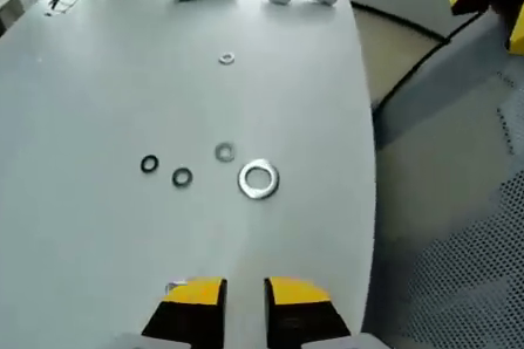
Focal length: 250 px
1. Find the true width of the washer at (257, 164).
Best guess: 36mm.
